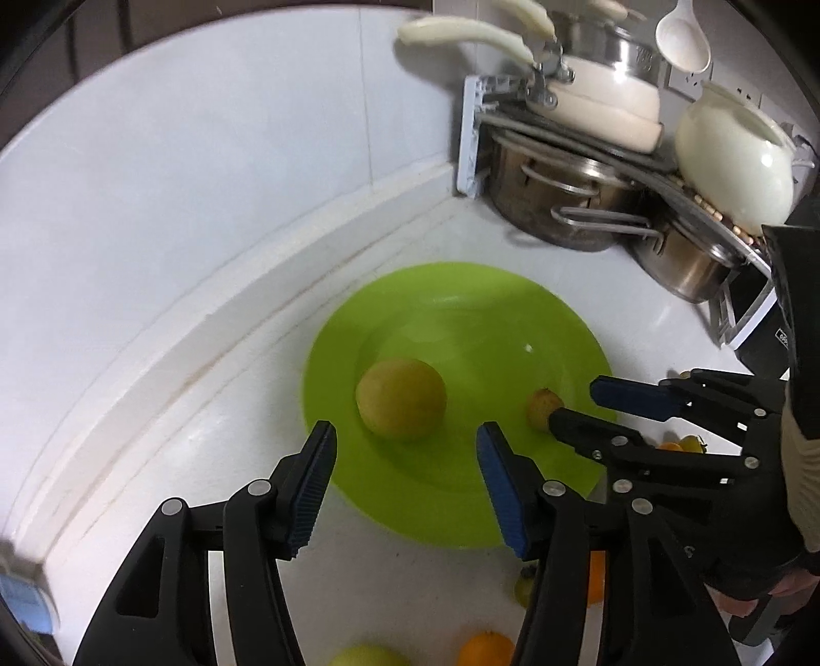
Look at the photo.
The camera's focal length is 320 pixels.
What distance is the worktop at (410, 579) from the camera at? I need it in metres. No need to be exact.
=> 0.15
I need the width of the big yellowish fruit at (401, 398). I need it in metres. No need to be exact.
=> 0.05
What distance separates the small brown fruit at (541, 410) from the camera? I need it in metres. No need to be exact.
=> 0.18
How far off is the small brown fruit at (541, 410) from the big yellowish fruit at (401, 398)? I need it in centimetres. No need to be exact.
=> 9
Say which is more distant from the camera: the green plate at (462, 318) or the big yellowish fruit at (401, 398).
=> green plate
